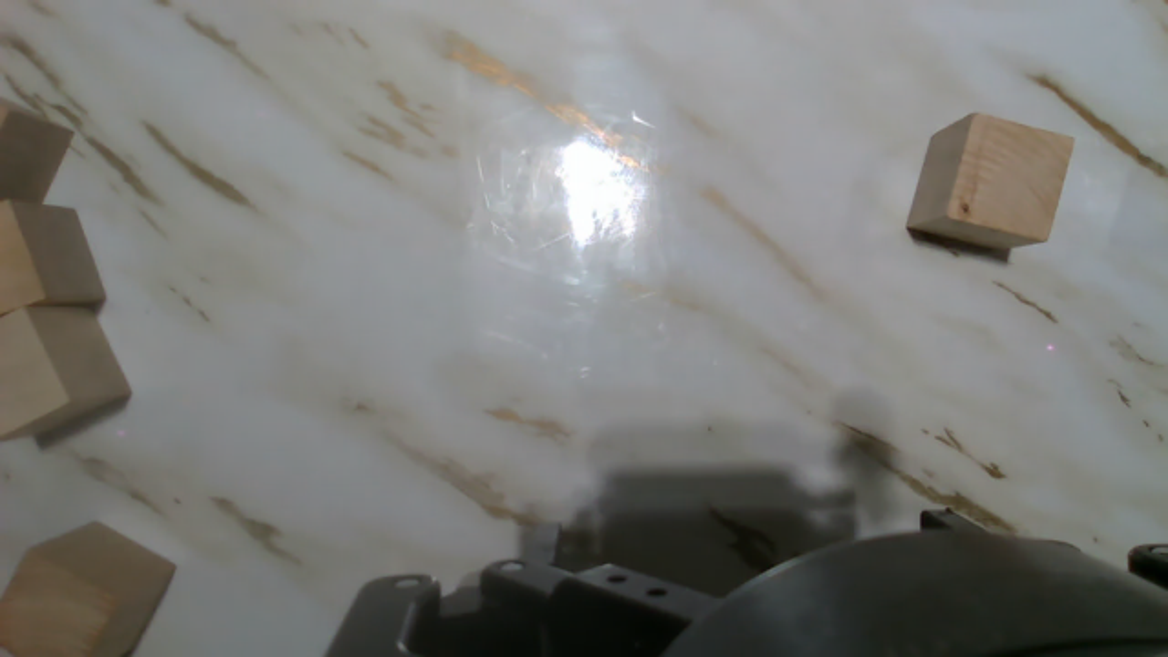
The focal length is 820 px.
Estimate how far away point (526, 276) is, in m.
0.424
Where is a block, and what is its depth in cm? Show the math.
Location: (995, 161)
Endpoints: (924, 165), (1057, 200)
Span in pixels = √((1057 − 924)² + (200 − 165)²) = 138 px
Real span ≈ 6.2 cm
Distance from the camera = focal length × real span / span in pixels = 820 × 6.2 / 138 = 36.8 cm
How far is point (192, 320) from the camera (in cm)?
42.6
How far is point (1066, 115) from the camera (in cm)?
42.2
